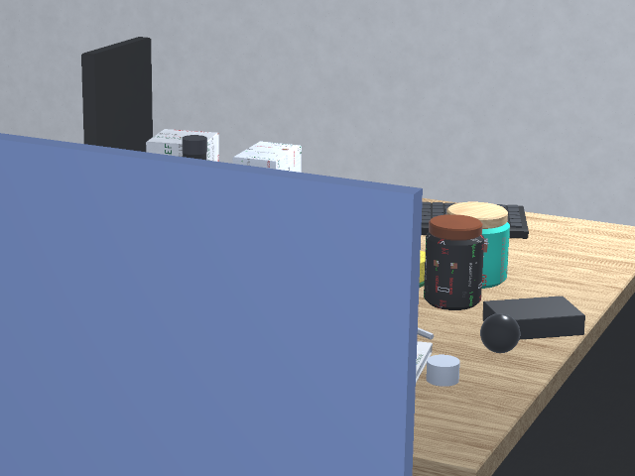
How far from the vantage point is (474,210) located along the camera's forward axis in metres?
2.026

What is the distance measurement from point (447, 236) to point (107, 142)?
7.002 ft

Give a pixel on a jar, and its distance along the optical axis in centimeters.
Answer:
(453,262), 191.6 centimeters

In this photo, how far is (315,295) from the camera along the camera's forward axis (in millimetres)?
1259

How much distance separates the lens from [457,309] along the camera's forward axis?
1941 mm

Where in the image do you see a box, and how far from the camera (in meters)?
(540,316), 1.848 meters

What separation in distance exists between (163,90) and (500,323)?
13.896 feet

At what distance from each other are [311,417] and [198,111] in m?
4.613

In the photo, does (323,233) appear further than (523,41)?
No

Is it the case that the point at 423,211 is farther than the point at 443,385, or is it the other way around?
the point at 423,211

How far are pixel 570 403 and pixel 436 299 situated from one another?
204.1cm

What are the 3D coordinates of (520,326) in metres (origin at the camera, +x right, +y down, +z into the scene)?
(0.243, 0.106, 1.840)

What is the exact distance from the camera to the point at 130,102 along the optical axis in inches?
157.11

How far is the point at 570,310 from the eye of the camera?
187.0 centimetres

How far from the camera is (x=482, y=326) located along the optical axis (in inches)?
70.67

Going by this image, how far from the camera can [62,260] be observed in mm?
1356

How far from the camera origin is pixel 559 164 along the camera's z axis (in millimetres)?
5262

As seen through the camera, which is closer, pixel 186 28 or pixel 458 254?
pixel 458 254

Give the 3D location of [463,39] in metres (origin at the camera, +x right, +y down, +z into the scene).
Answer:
(0.504, -0.686, 5.294)
